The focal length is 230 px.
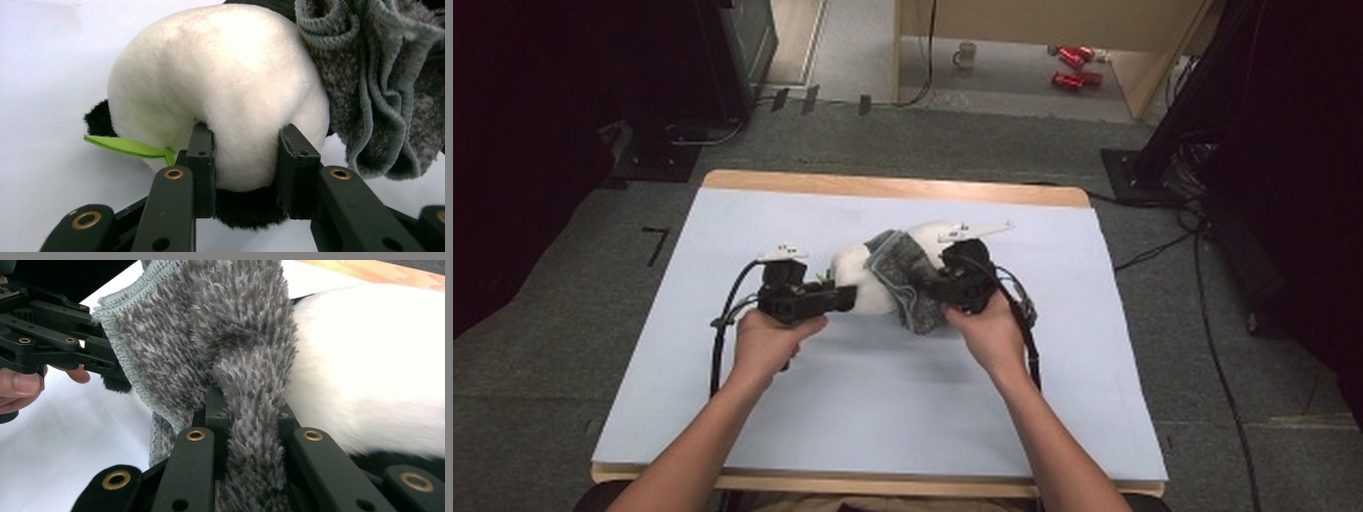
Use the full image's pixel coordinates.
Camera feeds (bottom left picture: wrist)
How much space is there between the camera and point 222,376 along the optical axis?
0.281ft

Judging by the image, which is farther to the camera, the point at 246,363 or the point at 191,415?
the point at 191,415

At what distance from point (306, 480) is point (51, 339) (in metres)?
0.158

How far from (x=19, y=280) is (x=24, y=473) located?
0.215 m

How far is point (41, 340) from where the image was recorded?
0.449 feet

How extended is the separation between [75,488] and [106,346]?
0.570 feet

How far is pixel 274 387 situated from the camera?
0.257 ft

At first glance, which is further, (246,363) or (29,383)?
(29,383)

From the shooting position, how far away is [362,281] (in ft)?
0.954

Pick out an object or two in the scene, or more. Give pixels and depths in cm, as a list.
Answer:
- cloth (210, 334): 9.0 cm

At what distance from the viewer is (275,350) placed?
0.262 feet

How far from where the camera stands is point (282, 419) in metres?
0.078

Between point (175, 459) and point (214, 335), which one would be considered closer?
point (175, 459)

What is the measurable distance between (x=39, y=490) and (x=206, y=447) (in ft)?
0.917

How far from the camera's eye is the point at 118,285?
1.342ft

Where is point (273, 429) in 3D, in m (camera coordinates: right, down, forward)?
(0.017, 0.015, 0.076)

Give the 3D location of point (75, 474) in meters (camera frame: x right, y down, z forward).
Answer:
(-0.159, 0.096, 0.244)

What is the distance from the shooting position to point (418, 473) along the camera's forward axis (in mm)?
57
